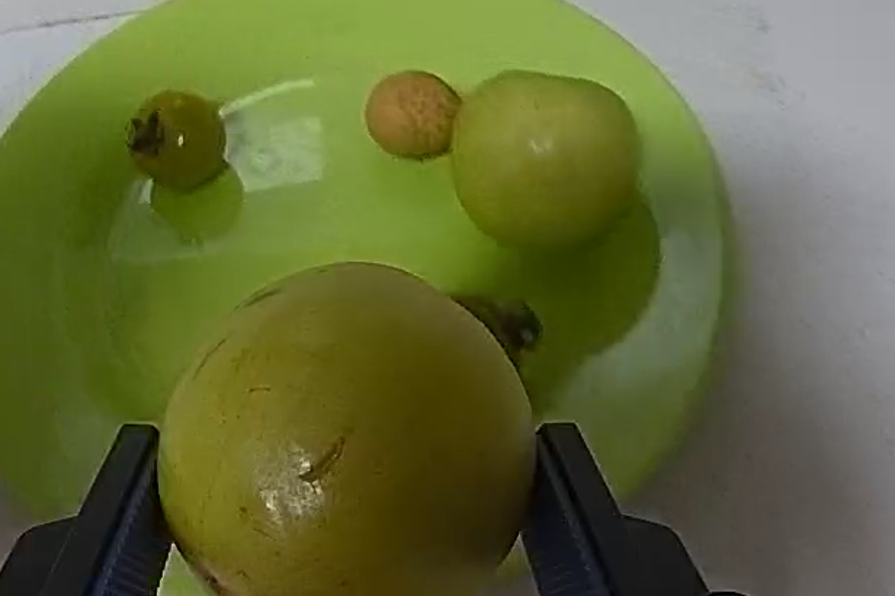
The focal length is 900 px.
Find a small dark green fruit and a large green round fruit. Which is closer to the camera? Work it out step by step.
Small dark green fruit: at (176, 138), depth ≈ 25.4 cm
Large green round fruit: at (346, 449), depth ≈ 9.6 cm
Comparison: 9.6 < 25.4
Closer: large green round fruit
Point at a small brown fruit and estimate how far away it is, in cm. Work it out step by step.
Position in the image: (413, 114)
Endpoints: (398, 156), (422, 71)
Apparent size = sqrt((422 - 398)^2 + (156 - 71)^2) = 88 px
Actual size ≈ 2.6 cm
Depth = focal length * actual size / apparent size = 900 * 2.6 / 88 = 26.6 cm
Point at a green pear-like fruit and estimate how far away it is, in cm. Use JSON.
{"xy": [547, 157], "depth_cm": 21.7}
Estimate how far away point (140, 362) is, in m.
0.23
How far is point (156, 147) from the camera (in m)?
0.25
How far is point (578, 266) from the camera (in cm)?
23.4
